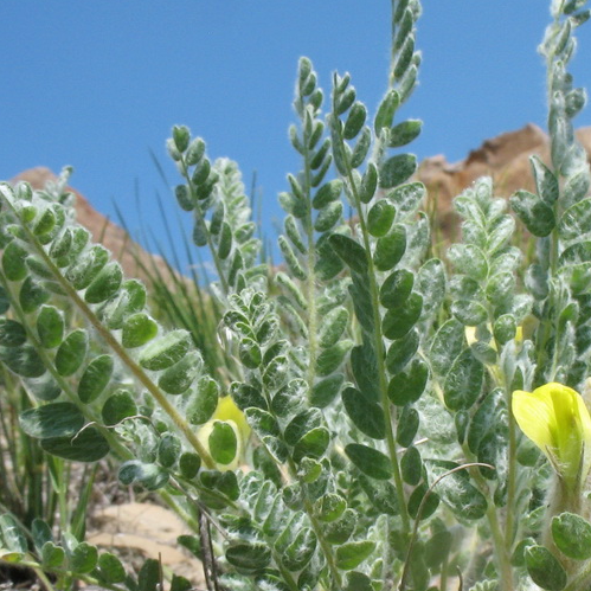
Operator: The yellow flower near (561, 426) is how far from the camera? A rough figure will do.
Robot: 0.31 meters.
